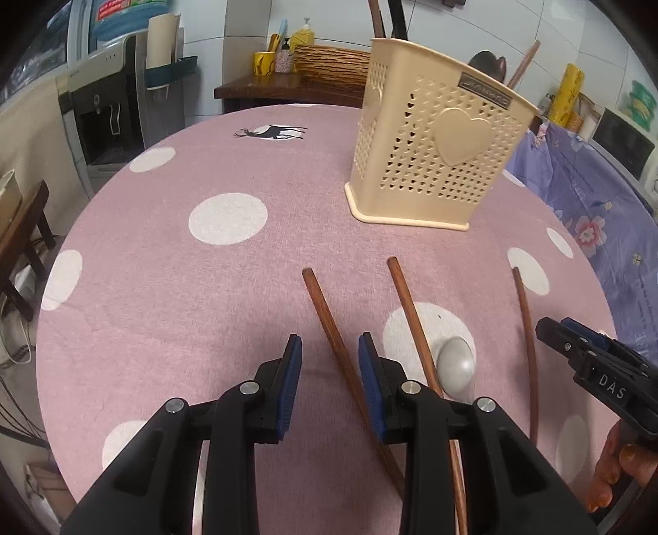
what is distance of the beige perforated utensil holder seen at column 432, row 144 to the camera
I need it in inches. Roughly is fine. about 6 inches
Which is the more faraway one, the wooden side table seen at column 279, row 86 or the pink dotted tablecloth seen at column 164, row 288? the wooden side table
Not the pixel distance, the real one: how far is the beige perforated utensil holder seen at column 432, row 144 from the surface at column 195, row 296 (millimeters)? about 199 millimeters
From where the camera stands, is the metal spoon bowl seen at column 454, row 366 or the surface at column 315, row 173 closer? the metal spoon bowl seen at column 454, row 366
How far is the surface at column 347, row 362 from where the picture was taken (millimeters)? about 140 millimeters
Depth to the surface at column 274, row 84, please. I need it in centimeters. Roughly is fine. about 60 centimeters
